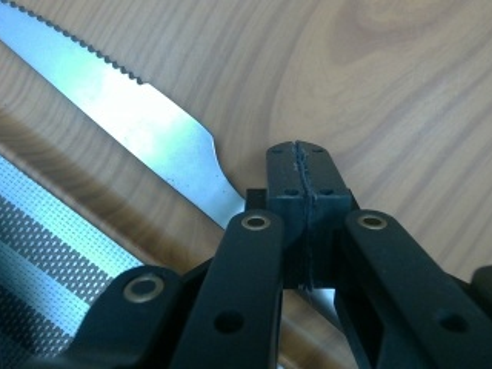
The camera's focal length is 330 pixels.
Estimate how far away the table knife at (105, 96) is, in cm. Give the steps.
Real size ≈ 1.9 cm
Edges: (89, 117), (127, 71)
Size in the image = √((127 - 89)² + (117 - 71)²) = 60 px
Depth = focal length · real size / size in the image = 330 · 1.9 / 60 = 10.4 cm
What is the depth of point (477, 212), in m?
0.112
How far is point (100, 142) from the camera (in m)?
0.105
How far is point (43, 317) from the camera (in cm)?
10.6
